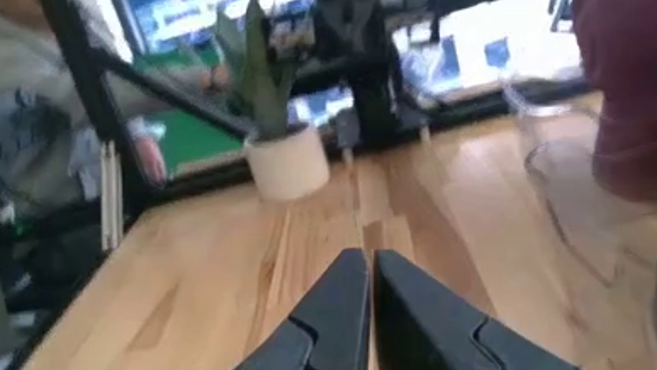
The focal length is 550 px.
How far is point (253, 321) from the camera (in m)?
0.47
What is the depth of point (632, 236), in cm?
42.1
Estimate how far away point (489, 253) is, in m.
0.46
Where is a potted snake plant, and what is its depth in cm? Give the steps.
Pixel: (282, 148)
Edge pixels: (244, 20), (298, 197)
Apparent span = sqrt((298 - 244)^2 + (197 - 20)^2) = 185 px
Actual span ≈ 22.4 cm
Depth = focal length * actual span / apparent span = 550 * 22.4 / 185 = 66.6 cm
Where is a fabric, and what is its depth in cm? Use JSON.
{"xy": [651, 2], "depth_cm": 36.7}
